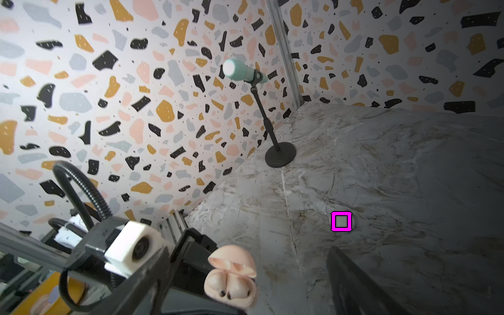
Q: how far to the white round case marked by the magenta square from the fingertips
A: Around 36.2 cm.
